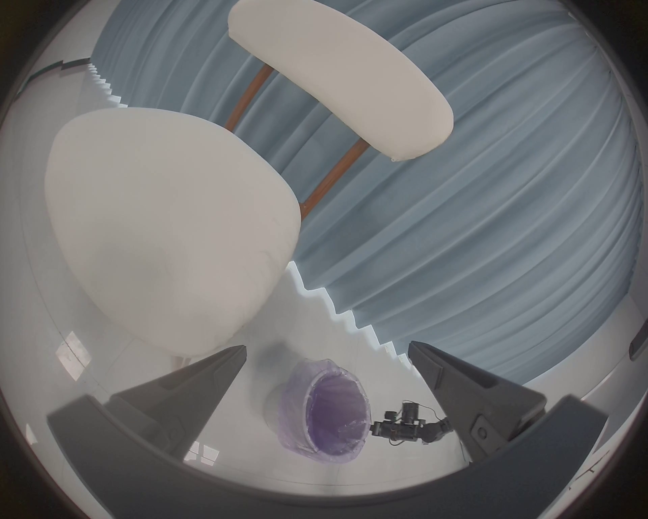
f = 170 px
Along the camera's viewing axis, point (x=250, y=409) is 39.1 cm out.
Of point (x=235, y=264) and point (x=430, y=399), the camera is farther from point (x=430, y=399).
Looking at point (x=315, y=173) and point (x=169, y=277), the camera sits closer to point (x=169, y=277).
As for point (x=426, y=227) and point (x=386, y=297), the farther away is point (x=386, y=297).
distance from point (x=250, y=409) to point (x=235, y=264) is roughly 50.5 cm
